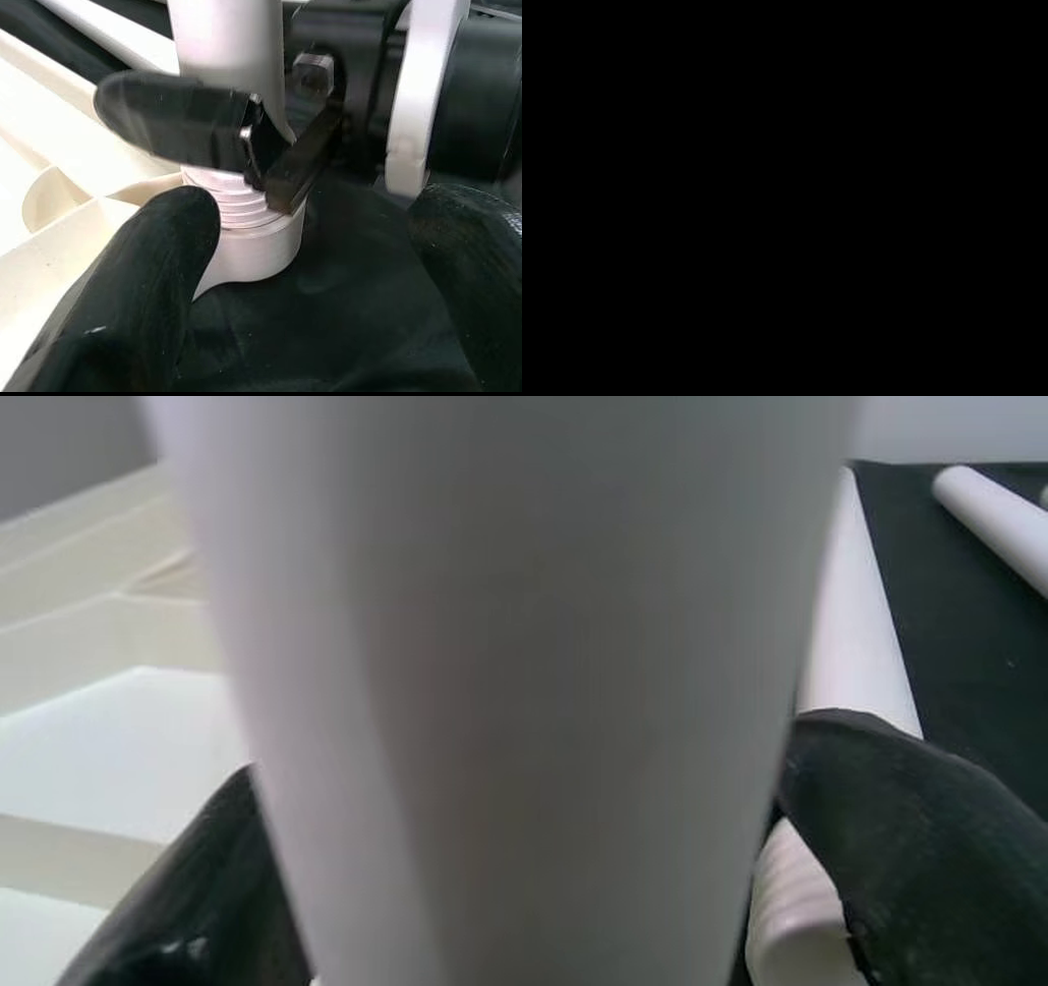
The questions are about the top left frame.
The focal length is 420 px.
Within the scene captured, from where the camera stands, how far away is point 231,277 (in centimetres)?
19.2

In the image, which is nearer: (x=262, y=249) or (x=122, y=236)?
(x=122, y=236)

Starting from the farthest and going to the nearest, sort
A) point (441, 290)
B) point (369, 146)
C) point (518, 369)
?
point (369, 146) → point (441, 290) → point (518, 369)

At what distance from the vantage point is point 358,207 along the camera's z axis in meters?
0.228

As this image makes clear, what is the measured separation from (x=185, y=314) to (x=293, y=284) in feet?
0.402

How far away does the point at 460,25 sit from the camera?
98 mm

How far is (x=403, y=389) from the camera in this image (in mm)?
156

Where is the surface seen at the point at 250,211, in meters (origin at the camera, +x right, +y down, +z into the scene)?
(-0.004, 0.006, 0.160)

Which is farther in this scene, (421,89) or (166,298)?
(421,89)

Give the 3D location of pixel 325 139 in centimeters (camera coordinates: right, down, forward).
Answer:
(1.8, -1.6, 11.3)

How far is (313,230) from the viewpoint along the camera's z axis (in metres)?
0.218

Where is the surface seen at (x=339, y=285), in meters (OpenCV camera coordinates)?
(0.037, 0.042, 0.193)

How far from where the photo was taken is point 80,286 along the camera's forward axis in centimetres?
6.6

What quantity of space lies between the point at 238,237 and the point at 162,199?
0.082 meters

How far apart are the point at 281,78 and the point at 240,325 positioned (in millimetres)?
107

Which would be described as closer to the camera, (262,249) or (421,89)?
(421,89)

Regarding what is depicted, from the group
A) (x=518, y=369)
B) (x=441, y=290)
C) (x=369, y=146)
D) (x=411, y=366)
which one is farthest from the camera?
(x=411, y=366)

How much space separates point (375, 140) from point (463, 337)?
0.058 meters

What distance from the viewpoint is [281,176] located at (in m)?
0.107

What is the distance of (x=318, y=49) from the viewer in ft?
0.373

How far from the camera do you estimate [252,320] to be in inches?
7.25

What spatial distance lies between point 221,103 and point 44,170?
0.148 meters

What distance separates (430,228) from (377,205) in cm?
14.3
